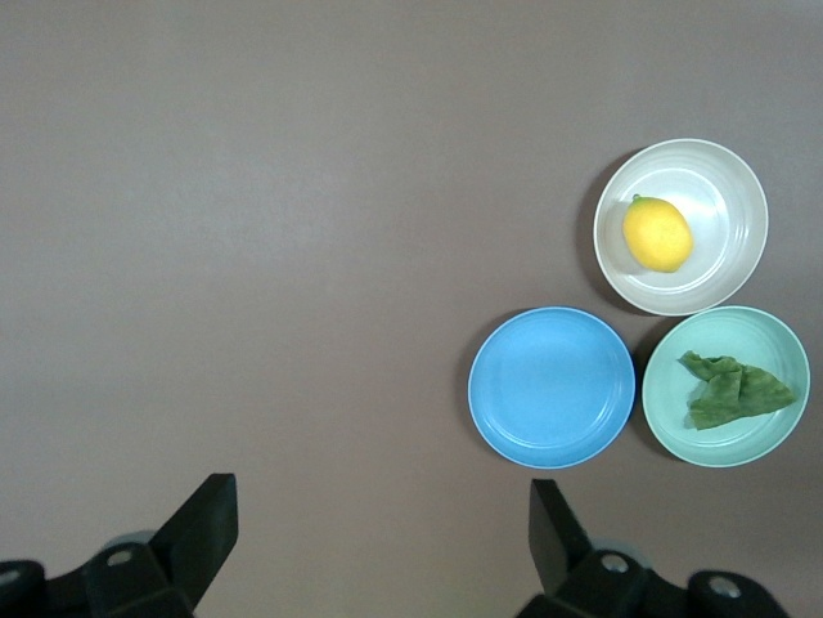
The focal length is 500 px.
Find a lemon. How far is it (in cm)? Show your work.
Position in the image: (656, 234)
Opposite edges: (629, 206), (684, 262)
Apparent size = √((684 − 629)² + (262 − 206)²) = 78 px
Physical size ≈ 8.3 cm
Distance from the camera = focal length × physical size ÷ apparent size = 500 × 8.3 ÷ 78 = 53.2 cm
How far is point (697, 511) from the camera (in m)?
0.63
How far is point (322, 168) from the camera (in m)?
0.58
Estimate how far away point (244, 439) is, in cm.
62.6
